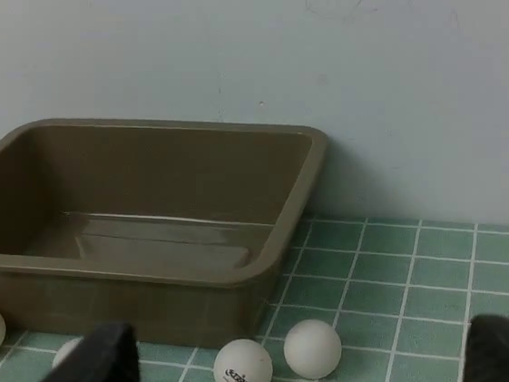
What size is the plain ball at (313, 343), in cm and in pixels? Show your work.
Real size ≈ 4.0 cm
Opposite edges: (313, 319), (313, 378)
Apparent size = 378 − 319 = 59 px
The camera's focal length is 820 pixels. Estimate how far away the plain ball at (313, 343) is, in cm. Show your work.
Distance from the camera = focal length × real size ÷ apparent size = 820 × 4.0 ÷ 59 = 55.6 cm
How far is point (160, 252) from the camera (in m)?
0.732
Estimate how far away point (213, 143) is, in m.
0.741
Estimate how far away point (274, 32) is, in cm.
69.3
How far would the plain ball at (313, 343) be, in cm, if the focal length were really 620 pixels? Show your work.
Distance from the camera = focal length × real size ÷ apparent size = 620 × 4.0 ÷ 59 = 42.0 cm
